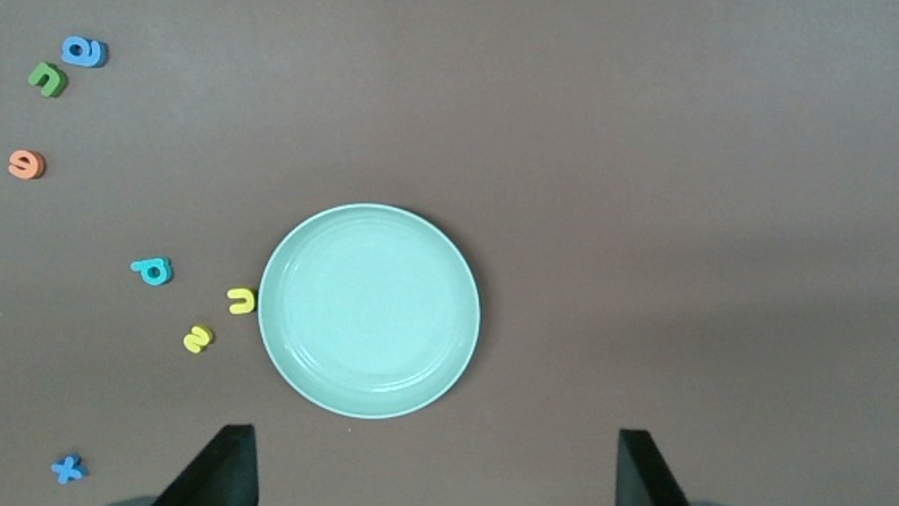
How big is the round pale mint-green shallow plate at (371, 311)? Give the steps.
Actual span ≈ 19.8 cm
Opposite edges: (257, 310), (479, 310)
Span in the image = 479 - 257 = 222 px
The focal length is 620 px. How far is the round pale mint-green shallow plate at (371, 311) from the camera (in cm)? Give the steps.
Depth = focal length × actual span / span in the image = 620 × 19.8 / 222 = 55.3 cm
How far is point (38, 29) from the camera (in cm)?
53.4
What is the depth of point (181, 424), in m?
0.59
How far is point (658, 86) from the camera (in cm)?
53.6
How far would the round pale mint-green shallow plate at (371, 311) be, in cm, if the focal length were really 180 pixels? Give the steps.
Depth = focal length × actual span / span in the image = 180 × 19.8 / 222 = 16.1 cm
